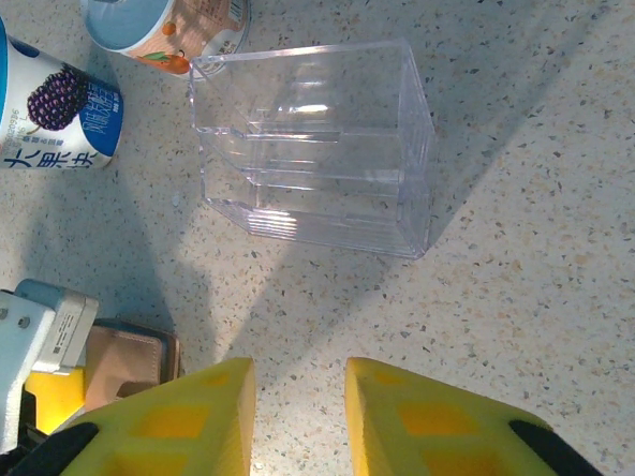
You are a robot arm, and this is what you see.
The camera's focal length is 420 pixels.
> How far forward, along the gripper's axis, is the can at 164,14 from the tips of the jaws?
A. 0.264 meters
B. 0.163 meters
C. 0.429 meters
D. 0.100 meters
B. 0.163 meters
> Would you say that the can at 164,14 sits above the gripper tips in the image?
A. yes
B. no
A. yes
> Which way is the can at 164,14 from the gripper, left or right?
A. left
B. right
A. left
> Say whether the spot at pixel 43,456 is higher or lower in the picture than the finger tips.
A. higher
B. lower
B. lower
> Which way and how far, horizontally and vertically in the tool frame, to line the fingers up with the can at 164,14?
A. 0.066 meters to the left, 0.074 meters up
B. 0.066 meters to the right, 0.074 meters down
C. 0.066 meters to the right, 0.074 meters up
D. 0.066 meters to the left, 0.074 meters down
A. 0.066 meters to the left, 0.074 meters up
